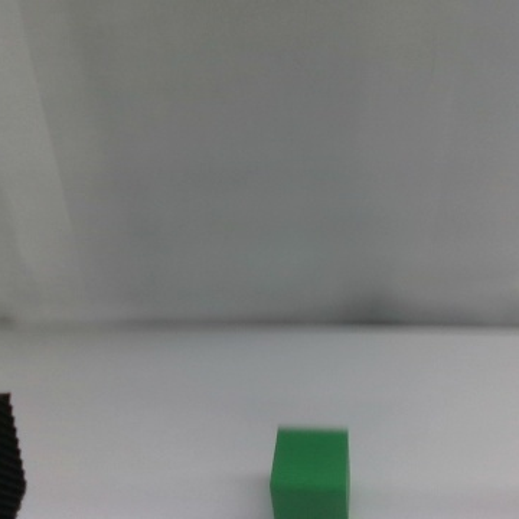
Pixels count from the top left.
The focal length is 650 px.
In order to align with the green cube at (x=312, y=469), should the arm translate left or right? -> Right
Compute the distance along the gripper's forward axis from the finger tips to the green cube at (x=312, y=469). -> 25.6 cm
